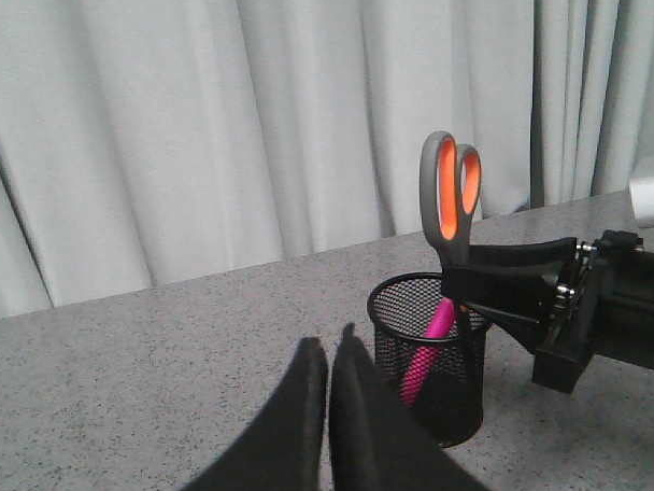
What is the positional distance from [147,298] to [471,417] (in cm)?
37.8

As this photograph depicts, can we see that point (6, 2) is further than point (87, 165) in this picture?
No

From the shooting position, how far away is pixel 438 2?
1.907ft

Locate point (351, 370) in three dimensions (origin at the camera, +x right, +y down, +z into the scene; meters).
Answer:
(0.004, 0.022, 0.095)

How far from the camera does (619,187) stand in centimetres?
80.8

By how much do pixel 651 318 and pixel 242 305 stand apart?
1.331 feet

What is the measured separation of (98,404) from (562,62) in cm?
66.4

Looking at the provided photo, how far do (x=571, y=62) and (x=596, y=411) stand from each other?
478mm

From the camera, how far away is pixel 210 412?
43.9 cm

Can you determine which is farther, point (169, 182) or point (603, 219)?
point (603, 219)

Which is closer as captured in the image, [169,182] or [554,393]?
[554,393]

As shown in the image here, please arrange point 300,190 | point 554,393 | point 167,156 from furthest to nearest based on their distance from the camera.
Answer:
point 300,190 → point 167,156 → point 554,393

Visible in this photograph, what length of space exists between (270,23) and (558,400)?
0.456m

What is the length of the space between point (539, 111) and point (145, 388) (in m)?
0.608

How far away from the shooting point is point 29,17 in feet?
1.541

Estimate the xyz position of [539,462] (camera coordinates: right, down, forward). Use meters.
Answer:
(0.147, 0.149, 0.376)

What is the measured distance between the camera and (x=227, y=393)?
459 millimetres

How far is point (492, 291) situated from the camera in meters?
0.314

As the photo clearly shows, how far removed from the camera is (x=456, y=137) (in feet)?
2.162

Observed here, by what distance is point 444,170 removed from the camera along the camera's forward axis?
11.77 inches

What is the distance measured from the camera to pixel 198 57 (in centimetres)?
51.7

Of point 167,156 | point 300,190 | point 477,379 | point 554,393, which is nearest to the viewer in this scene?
point 477,379

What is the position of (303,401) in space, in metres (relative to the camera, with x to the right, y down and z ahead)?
(-0.004, 0.025, 0.085)
